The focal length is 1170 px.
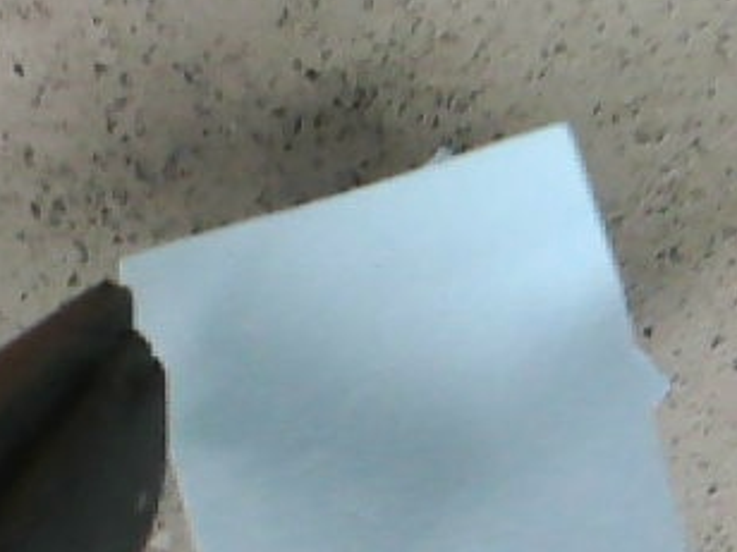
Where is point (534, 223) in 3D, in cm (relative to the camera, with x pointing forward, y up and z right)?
(14.5, 0.6, 2.1)

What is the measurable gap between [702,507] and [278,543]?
0.504ft

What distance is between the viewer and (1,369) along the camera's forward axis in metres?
0.097

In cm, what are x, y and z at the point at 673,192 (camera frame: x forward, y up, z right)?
(27.0, 1.9, 7.1)

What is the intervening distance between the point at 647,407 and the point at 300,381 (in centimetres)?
4.3

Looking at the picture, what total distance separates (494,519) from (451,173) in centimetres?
4.2

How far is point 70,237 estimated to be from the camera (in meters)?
0.258

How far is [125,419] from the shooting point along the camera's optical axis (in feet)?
0.358

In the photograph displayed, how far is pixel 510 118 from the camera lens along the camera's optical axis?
10.51 inches

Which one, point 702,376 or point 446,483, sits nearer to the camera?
point 446,483

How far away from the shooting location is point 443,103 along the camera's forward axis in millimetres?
266

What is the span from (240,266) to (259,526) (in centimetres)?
3.0

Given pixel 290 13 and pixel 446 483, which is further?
pixel 290 13

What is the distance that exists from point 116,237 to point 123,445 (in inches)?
6.10

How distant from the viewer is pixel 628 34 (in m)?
0.270

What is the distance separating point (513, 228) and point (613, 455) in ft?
0.100

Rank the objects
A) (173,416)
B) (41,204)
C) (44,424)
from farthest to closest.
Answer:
(41,204), (173,416), (44,424)

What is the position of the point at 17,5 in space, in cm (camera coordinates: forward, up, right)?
(25.8, 5.8, -7.5)

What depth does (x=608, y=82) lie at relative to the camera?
269 millimetres

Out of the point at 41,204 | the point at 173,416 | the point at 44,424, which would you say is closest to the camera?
the point at 44,424

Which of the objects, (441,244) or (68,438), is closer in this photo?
(68,438)

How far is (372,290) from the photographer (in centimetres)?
14.4

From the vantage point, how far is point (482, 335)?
145 mm
